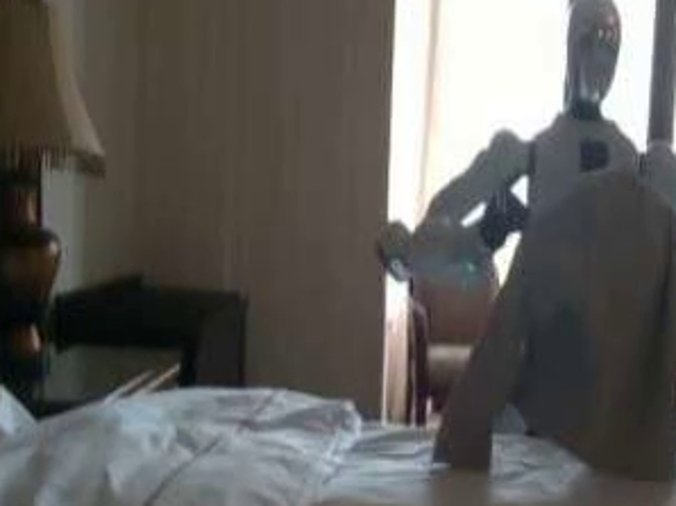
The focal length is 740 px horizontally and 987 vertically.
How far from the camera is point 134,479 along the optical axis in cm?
112.7

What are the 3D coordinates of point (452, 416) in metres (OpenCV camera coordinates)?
(0.232, 0.243, 1.449)

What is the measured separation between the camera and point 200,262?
3511mm

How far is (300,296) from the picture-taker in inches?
137.50

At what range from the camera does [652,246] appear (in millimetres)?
1409

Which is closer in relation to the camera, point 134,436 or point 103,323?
point 134,436

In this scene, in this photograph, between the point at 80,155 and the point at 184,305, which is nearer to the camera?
the point at 80,155

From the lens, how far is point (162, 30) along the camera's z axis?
140.22 inches

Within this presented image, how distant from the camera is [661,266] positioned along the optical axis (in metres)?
1.402

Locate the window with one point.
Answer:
(672,132)

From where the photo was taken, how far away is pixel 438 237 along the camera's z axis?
1.808 metres

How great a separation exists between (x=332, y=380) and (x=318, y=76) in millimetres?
1057

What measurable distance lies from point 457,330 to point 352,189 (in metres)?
0.766

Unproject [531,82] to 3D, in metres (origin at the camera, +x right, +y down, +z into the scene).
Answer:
(1.207, -0.797, 4.452)

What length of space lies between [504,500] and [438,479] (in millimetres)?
136

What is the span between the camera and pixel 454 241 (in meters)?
1.767

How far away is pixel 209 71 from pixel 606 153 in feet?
7.094
